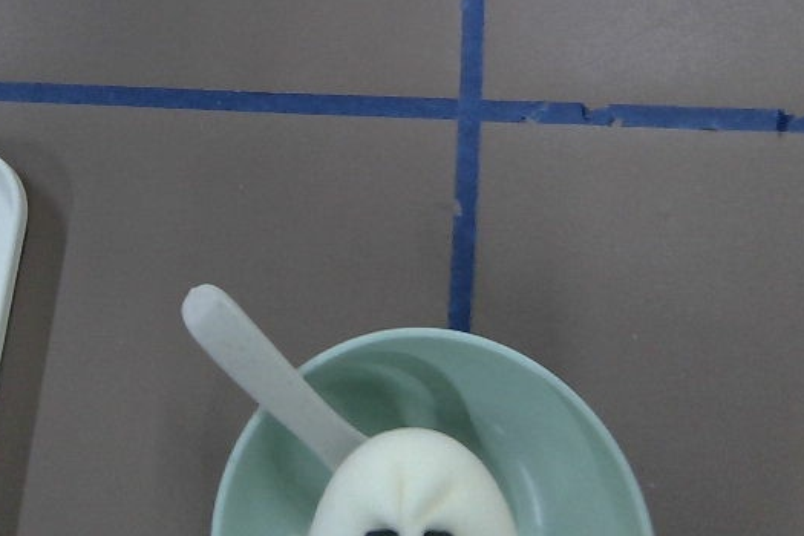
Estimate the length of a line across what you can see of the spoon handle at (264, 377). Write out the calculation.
True size ≈ 1.5 cm
Edge pixels: (249, 392), (285, 358)
Size in pixels = √((285 - 249)² + (392 - 358)²) = 50 px
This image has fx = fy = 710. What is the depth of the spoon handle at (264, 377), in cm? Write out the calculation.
Distance = focal length · true size / size in pixels = 710 · 1.5 / 50 = 21.3 cm
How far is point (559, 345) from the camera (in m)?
0.28
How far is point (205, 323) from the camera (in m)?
0.22
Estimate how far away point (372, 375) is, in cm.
25.3
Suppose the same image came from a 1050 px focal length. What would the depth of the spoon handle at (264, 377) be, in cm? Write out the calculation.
Distance = focal length · true size / size in pixels = 1050 · 1.5 / 50 = 31.5 cm
